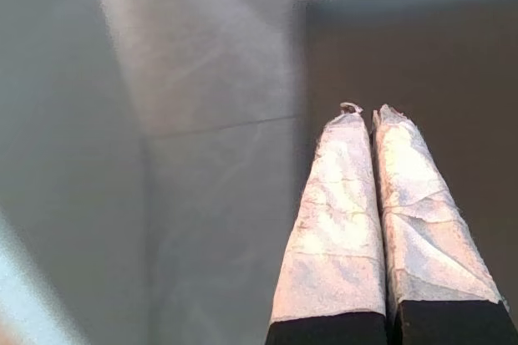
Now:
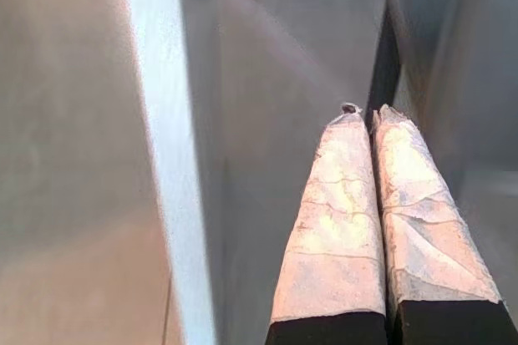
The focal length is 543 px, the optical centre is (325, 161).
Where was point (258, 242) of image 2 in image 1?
[188, 237]
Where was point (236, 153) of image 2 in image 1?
[157, 129]
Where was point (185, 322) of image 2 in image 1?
out of view
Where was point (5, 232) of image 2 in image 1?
out of view
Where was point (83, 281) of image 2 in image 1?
out of view
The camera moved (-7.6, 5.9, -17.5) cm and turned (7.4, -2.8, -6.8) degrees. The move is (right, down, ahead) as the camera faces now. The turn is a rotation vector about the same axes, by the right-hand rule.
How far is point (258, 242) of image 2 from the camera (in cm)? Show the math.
Same point in image 1: (188, 237)
Lens distortion: small
Without the rotation = (188, 237) rotated by (-7.4, 2.8, 6.8) degrees = (201, 293)
Parallax in x = 201 - 258 = -57 px
Pixels from centre = 201 - 325 = -124 px
Depth = (focal length * move right - pixels from centre * move ahead) / parallax = (543 * (-7.6) - (-124) * (-17.5)) / (-57) = (-4126.8 - 2170) / (-57) = -6296.8 / (-57) = 110.5 cm
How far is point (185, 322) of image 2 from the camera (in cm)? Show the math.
Same point in image 1: out of view, so can't triangulate
Depth ≈ 67.4 cm
